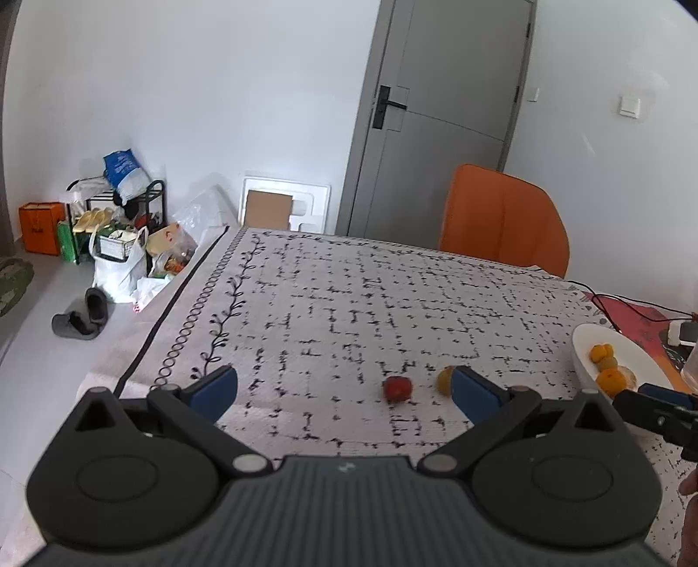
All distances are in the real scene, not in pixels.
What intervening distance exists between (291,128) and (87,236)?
4.537 ft

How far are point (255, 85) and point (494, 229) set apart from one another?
52.40 inches

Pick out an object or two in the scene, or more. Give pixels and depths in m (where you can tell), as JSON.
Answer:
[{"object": "small red round fruit", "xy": [397, 389], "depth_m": 0.251}, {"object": "small yellow-brown round fruit", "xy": [445, 380]}]

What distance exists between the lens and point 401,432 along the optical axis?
23.1 centimetres

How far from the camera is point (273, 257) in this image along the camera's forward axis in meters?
0.436

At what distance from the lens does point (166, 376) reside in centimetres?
22.7

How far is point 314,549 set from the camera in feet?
0.124

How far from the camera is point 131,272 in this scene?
131.5 centimetres

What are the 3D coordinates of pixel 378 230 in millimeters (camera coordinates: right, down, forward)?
(177, -343, 1794)

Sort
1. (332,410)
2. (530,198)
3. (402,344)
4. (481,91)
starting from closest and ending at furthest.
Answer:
1. (332,410)
2. (402,344)
3. (530,198)
4. (481,91)

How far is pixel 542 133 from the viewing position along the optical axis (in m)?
1.271

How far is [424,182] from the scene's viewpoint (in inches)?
65.69

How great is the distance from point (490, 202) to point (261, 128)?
4.011 feet

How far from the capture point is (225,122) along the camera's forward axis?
1434 millimetres

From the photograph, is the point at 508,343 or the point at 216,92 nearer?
the point at 508,343

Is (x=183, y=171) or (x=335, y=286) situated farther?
(x=183, y=171)

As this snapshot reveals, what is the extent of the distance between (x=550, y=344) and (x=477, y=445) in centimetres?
39.5

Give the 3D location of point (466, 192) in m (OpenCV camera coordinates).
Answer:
(0.299, -0.248, 0.745)
